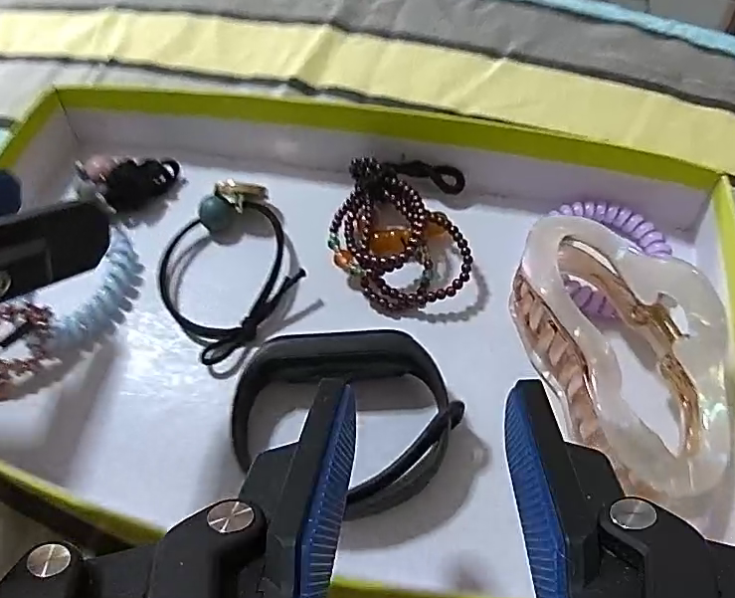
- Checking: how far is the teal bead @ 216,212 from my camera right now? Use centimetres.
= 21.4
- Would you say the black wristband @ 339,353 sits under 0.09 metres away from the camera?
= No.
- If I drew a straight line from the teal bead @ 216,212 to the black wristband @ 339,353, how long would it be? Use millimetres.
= 76
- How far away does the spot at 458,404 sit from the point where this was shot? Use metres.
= 0.164
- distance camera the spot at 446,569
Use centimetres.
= 15.8
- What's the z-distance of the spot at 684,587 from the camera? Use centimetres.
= 6.2
